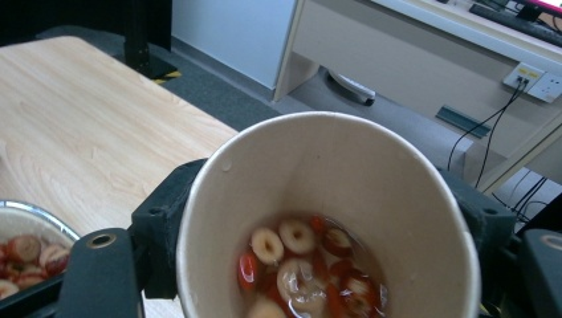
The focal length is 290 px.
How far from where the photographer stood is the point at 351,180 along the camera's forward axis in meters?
0.100

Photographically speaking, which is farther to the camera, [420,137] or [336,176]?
[420,137]

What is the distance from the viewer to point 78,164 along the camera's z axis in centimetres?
36.2

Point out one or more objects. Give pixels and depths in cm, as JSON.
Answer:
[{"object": "paper cup", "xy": [325, 219], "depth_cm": 12.2}, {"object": "bowl", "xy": [21, 247], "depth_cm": 16.9}]

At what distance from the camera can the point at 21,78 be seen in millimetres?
450

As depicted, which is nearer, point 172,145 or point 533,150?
point 172,145

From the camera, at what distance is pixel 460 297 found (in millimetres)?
62

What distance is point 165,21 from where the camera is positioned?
58.64 inches

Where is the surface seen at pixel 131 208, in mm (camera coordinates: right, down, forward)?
(-174, 58, 338)

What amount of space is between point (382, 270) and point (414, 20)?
1314mm

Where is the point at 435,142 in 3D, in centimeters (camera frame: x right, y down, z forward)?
(97.9, -10.9, 179.9)

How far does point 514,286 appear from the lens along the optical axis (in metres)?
0.062

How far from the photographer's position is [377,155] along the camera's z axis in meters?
0.090

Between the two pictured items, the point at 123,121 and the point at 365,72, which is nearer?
the point at 123,121

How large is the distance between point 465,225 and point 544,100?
4.498ft

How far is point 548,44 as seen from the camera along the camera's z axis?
109.5 centimetres

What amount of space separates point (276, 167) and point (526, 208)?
182.2cm

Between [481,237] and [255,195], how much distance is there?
0.213ft
